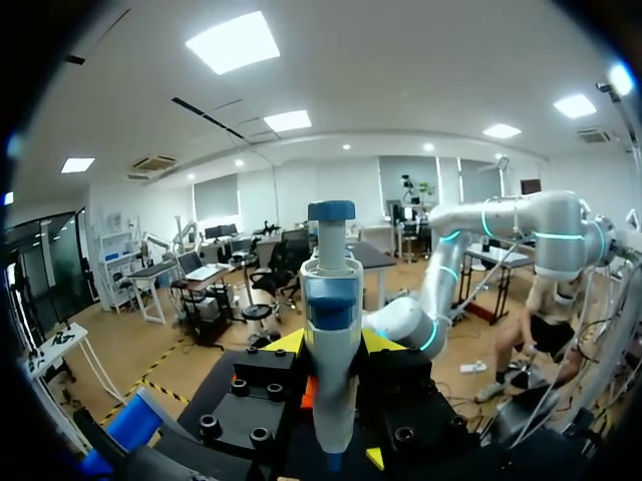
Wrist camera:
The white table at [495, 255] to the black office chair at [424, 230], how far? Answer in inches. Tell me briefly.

Just about 113.7 inches.

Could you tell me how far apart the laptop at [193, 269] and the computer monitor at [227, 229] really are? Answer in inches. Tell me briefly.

Approximately 143.4 inches.

